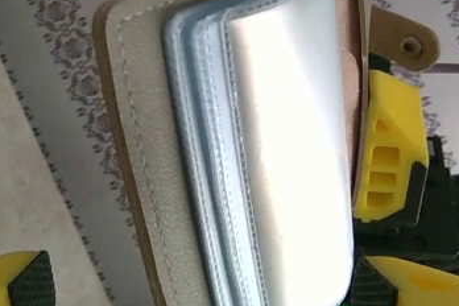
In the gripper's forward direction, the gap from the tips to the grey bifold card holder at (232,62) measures 1.1 inches.
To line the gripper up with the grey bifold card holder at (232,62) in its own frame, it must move 1.2 inches up.
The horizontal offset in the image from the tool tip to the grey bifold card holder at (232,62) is 0.2 inches right.
